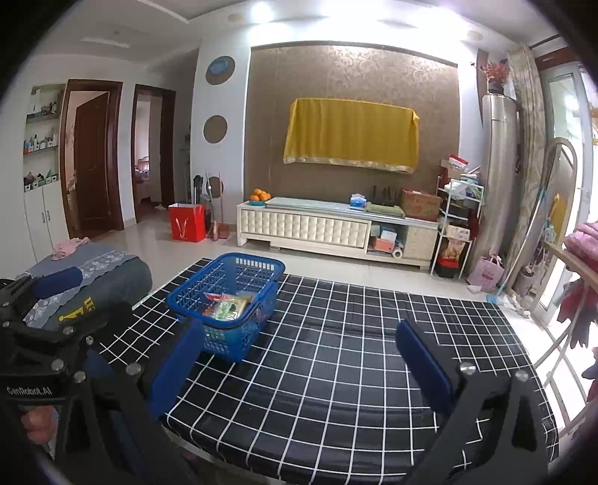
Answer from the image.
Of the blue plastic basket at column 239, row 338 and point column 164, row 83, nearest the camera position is the blue plastic basket at column 239, row 338.
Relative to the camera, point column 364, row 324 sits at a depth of 53.7 cm.
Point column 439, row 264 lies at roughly 164.0 cm from the camera.
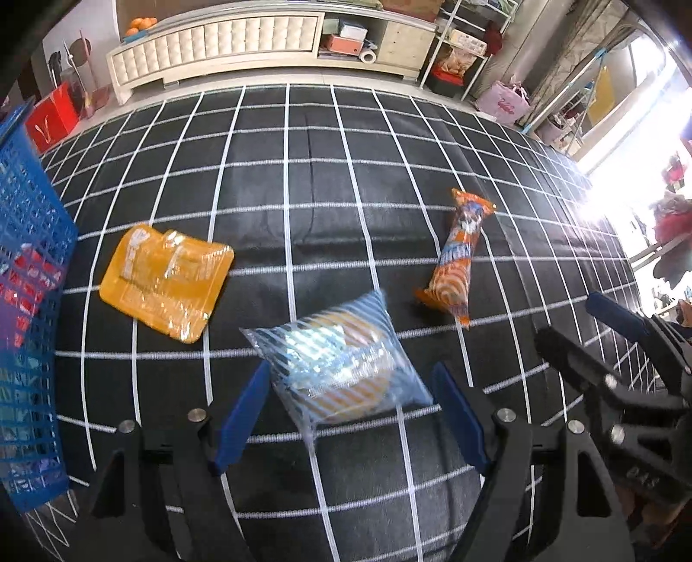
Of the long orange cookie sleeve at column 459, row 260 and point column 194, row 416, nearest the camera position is point column 194, row 416.
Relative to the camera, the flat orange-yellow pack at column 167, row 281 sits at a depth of 12.6 cm.
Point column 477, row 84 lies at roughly 108.1 cm from the camera.
